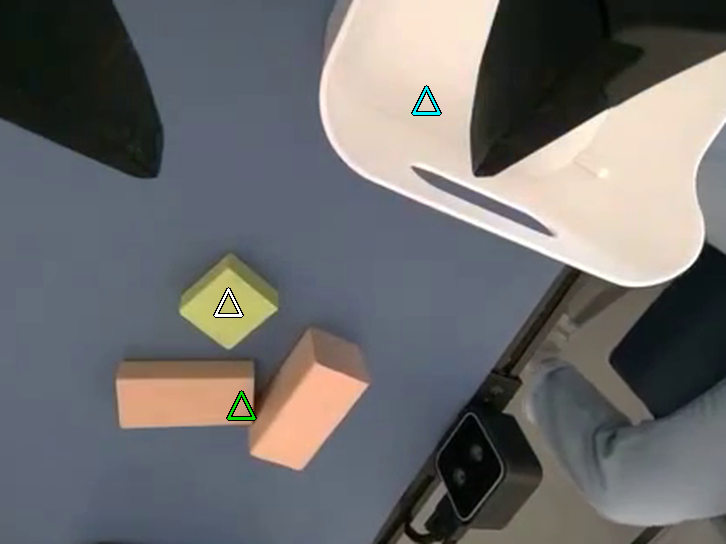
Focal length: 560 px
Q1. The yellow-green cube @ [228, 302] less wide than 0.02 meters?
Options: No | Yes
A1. No

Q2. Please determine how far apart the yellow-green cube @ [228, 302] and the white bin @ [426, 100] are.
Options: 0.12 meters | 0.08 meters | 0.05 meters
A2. 0.12 meters

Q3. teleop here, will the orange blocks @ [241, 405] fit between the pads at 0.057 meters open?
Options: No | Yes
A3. Yes

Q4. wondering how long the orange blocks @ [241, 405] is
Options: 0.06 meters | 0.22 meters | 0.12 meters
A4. 0.06 meters

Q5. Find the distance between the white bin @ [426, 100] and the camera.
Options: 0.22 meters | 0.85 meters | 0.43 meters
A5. 0.22 meters

